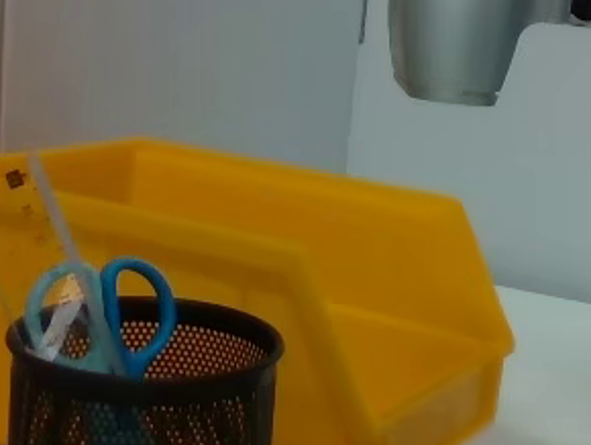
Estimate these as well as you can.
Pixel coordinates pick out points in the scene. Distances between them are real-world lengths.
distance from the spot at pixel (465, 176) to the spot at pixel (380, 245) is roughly 14 inches
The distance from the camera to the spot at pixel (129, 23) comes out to 26 inches.
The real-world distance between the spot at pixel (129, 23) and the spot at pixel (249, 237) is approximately 10 inches.
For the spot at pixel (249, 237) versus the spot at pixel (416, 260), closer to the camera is the spot at pixel (249, 237).
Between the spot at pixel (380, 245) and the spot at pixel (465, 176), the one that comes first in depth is the spot at pixel (380, 245).
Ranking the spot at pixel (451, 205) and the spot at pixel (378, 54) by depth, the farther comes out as the spot at pixel (378, 54).
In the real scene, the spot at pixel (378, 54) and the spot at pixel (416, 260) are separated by 16 inches, point to point.
